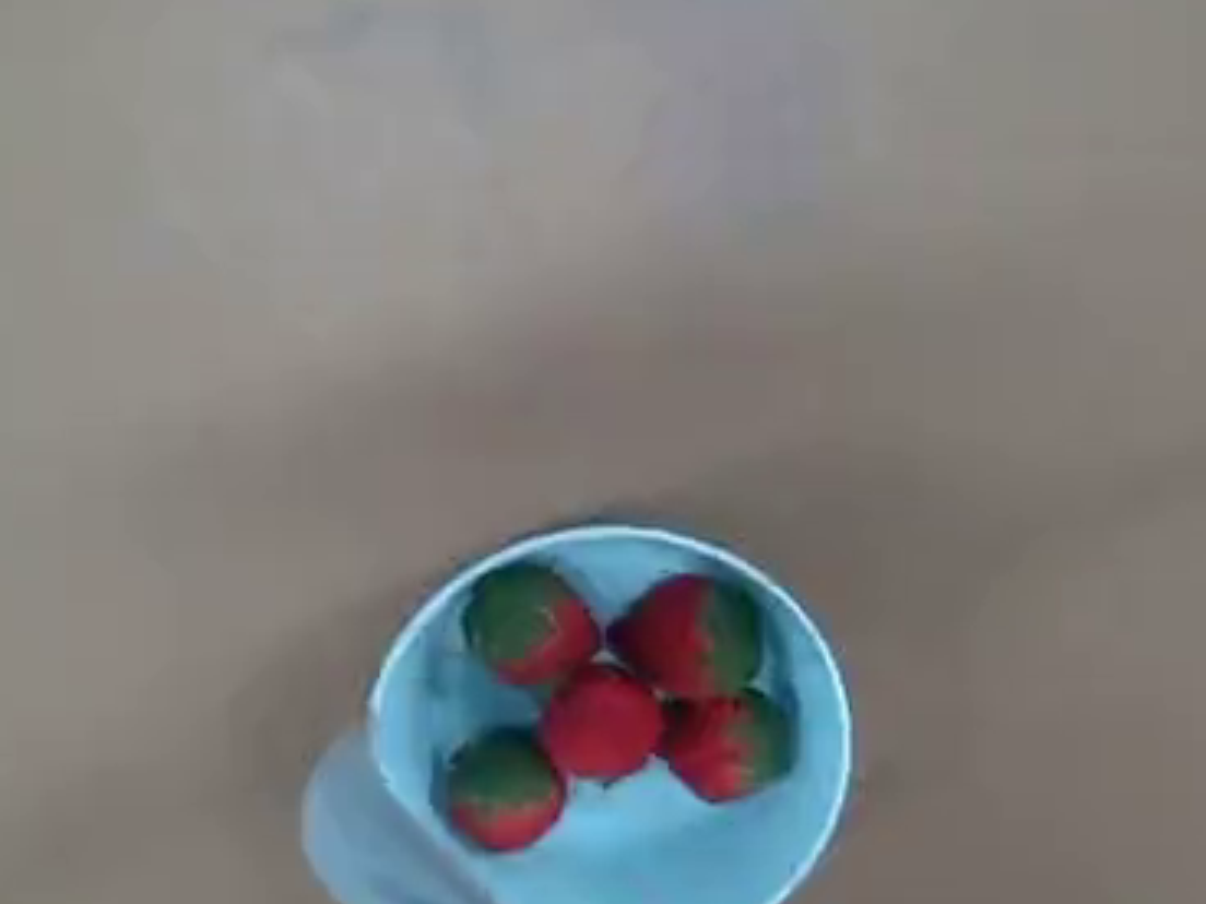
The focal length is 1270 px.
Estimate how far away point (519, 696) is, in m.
0.34
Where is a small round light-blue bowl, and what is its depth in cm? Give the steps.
Location: (637, 849)
Edge pixels: (457, 576), (781, 900)
Size in the image = sqrt((781 - 457)**2 + (900 - 576)**2) = 458 px
Physical size ~ 11.6 cm
Distance from the camera = focal length * physical size / size in the image = 1270 * 11.6 / 458 = 32.2 cm
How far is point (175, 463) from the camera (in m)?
0.33
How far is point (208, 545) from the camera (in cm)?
33.8
